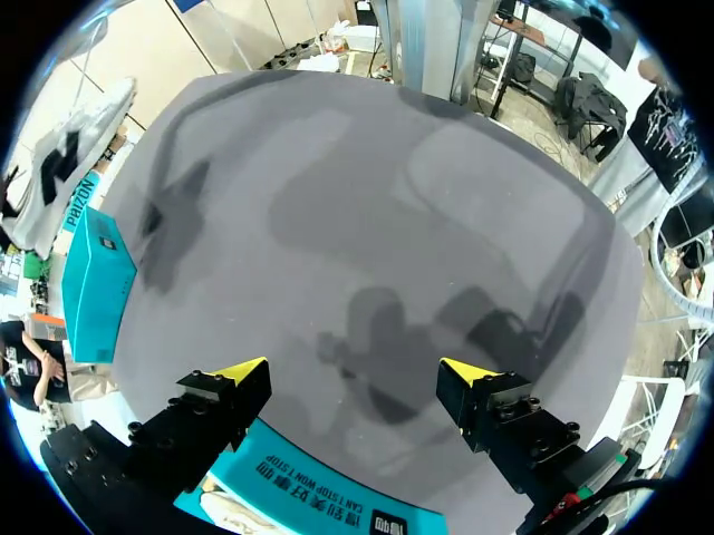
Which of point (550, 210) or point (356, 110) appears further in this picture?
point (356, 110)

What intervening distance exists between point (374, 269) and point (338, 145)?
0.22 meters

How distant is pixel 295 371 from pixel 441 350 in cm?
18.8

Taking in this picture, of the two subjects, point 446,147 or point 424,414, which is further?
point 446,147

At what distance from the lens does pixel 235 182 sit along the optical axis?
0.37 m

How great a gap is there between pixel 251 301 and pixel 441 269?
262 mm

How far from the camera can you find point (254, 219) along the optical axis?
34.1 centimetres

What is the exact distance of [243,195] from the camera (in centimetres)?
35.6

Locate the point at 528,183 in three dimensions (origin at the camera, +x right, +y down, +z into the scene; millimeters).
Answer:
(286, -148, 292)

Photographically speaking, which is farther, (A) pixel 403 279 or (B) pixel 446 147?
(B) pixel 446 147

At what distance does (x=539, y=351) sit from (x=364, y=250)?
0.29 m

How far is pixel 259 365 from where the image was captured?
0.316 ft

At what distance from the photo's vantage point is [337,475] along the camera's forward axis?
0.23 meters

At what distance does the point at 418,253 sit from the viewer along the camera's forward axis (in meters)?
0.29

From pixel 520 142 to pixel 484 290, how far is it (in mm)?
305

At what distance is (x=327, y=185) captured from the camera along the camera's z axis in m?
0.34

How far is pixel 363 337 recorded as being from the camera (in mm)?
282

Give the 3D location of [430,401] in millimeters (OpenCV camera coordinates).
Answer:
(93, 161, 253)

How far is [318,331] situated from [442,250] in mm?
190

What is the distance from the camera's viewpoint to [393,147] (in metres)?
0.34

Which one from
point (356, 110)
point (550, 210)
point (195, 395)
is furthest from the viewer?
point (356, 110)

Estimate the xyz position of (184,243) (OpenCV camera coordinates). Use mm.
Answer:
(-320, -54, 357)

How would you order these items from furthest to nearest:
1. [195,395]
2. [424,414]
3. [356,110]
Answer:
[356,110]
[424,414]
[195,395]
